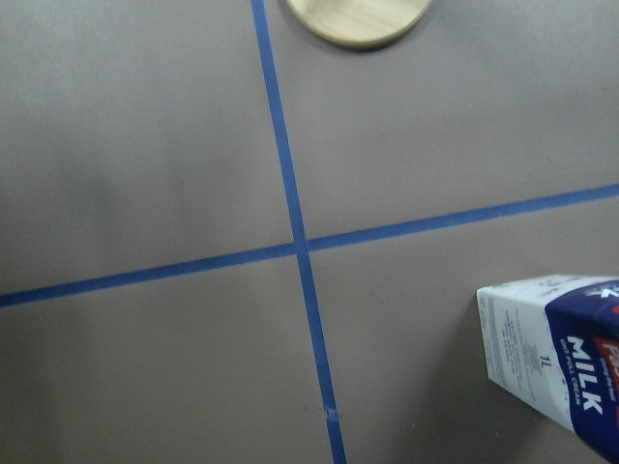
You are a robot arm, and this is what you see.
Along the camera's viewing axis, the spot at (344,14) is 35 cm out.
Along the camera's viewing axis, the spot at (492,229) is 35 cm out.
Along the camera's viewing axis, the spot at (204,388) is 36 cm out.
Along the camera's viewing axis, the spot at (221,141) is 36 cm out.
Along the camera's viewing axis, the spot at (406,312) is 35 cm out.
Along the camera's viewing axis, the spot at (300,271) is 36 cm out.
